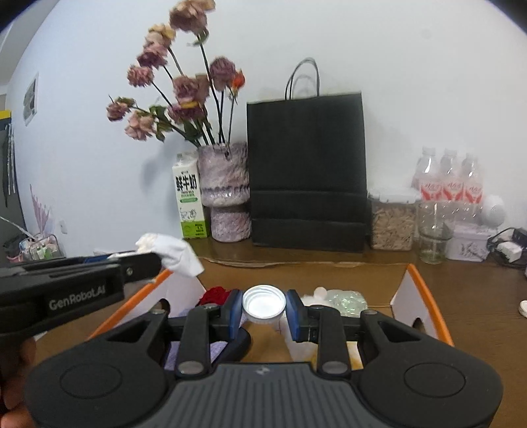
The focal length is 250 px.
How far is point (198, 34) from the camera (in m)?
0.313
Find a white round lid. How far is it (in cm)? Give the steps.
Position in the image: (263, 301)
Endpoints: (242, 300), (284, 308)
Size in pixels = sqrt((284 - 242)**2 + (308 - 300)**2) = 43 px
Actual size ~ 2.2 cm
Depth = focal length * actual size / size in pixels = 250 * 2.2 / 43 = 12.8 cm
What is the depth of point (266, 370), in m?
0.056
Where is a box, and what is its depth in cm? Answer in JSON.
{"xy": [425, 296], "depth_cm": 21.8}
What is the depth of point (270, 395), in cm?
4.7
